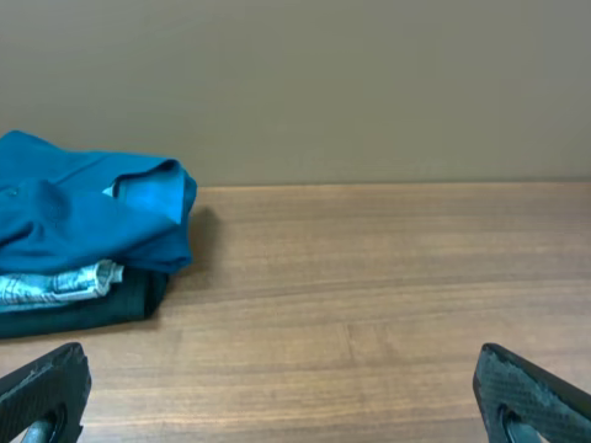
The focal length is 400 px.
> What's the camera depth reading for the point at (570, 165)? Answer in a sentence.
Seen from the camera, the point at (570, 165) lies at a depth of 0.660 meters.
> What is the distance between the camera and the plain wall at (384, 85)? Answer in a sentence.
From where the picture was taken, the plain wall at (384, 85) is about 0.546 meters away.
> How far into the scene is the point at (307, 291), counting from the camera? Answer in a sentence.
The camera sees the point at (307, 291) at a depth of 0.439 meters.
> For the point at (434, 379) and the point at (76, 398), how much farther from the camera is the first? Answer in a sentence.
From the viewpoint, the point at (434, 379) is farther than the point at (76, 398) by approximately 0.266 meters.
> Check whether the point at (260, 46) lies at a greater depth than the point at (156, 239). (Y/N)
Y
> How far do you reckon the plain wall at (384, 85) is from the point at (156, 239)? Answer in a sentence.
Measured point to point, the plain wall at (384, 85) and the point at (156, 239) are 0.363 meters apart.
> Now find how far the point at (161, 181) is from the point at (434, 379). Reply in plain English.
Straight-line distance, the point at (434, 379) to the point at (161, 181): 0.342 meters.
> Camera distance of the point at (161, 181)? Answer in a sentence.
Looking through the camera, the point at (161, 181) is about 0.447 meters away.
